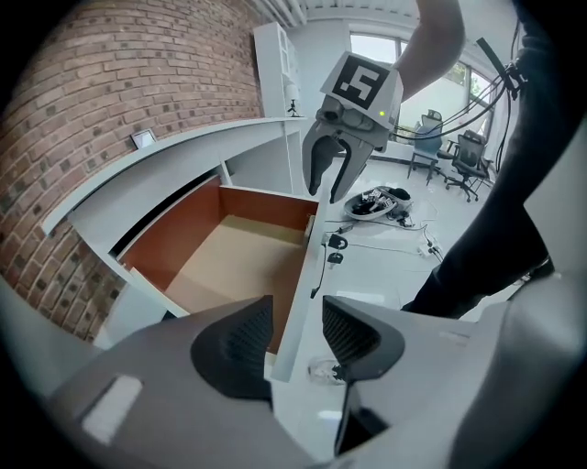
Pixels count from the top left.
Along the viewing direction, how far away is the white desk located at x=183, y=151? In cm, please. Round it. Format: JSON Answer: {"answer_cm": 20}
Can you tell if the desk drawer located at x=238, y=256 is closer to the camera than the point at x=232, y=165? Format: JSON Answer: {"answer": true}
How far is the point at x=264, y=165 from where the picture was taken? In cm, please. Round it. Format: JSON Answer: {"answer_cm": 77}
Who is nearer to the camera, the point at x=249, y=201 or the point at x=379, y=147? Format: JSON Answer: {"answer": "point at x=379, y=147"}
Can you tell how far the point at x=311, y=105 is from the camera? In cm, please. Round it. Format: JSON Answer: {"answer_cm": 185}
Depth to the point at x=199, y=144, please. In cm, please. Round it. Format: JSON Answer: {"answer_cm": 23}
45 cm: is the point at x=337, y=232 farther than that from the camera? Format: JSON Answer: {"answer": true}
